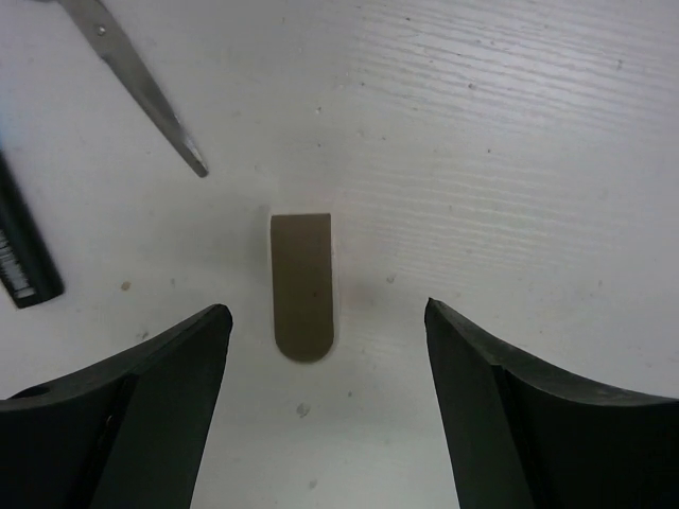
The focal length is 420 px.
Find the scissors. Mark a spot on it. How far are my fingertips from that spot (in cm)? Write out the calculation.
Where the fingertips would meet: at (326, 311), depth ≈ 14.9 cm
Scissors: at (96, 34), depth ≈ 17.6 cm
Ahead = object depth - fingertip depth = 17.6 - 14.9 = 2.7 cm
Right of the fingertips ≈ -9.9 cm
Down from the fingertips ≈ -11.4 cm
Total distance = √(ahead² + right² + down²) = √(2.7² + (-9.9)² + (-11.4)²) = 15.3 cm
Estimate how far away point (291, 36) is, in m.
0.176
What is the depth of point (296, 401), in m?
0.217
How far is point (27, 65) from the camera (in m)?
0.183
